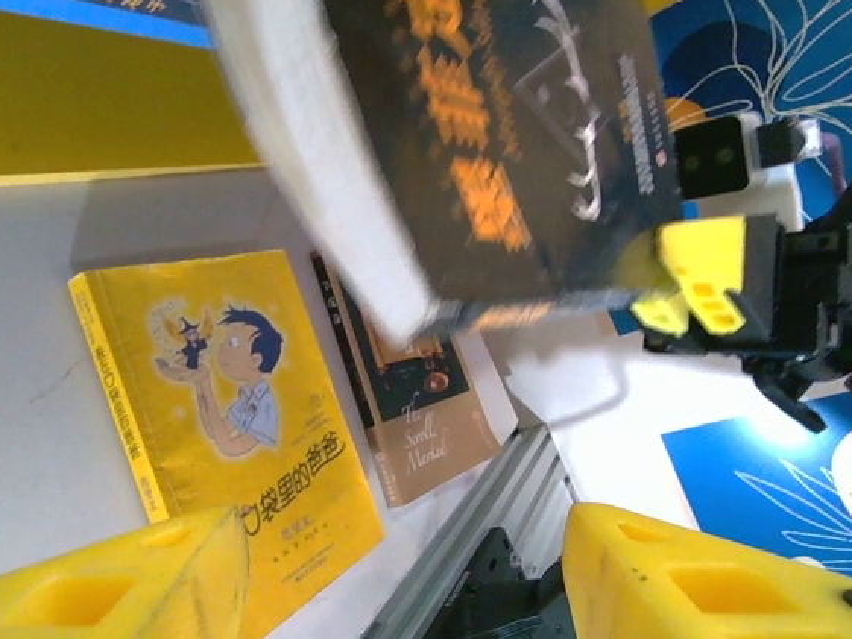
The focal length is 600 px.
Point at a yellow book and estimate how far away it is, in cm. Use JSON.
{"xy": [204, 346], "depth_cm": 34.1}
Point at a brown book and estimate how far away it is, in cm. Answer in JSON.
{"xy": [436, 415], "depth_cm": 51.7}
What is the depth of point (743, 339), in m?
0.284
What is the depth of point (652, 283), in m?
0.243
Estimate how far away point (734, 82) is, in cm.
57.7
